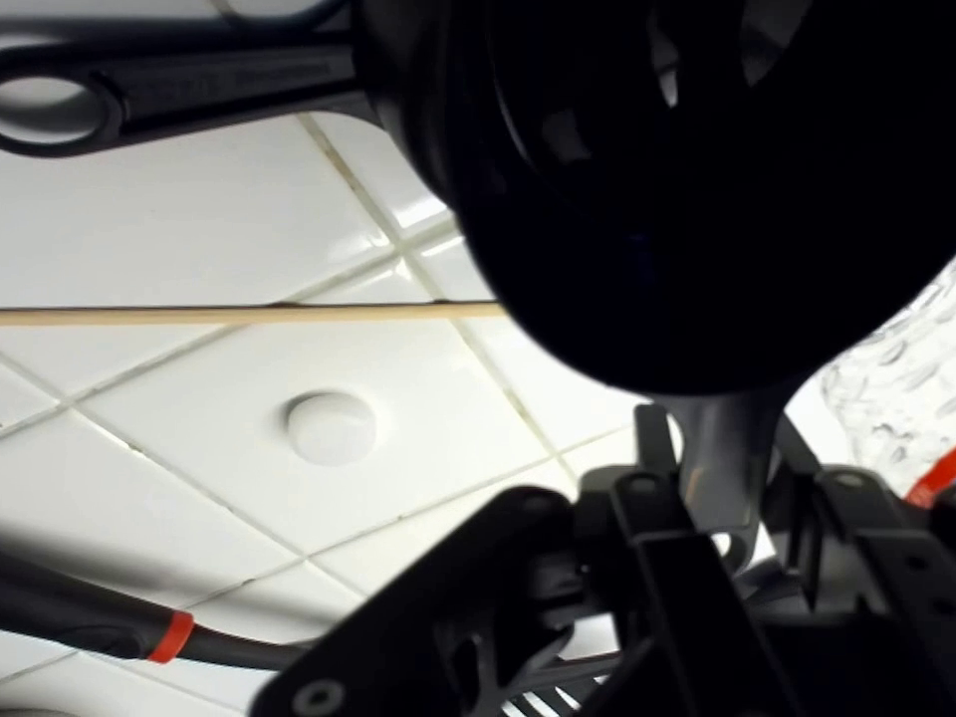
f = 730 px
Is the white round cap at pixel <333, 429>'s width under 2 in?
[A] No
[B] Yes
B

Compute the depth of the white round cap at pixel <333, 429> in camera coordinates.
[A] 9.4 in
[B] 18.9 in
A

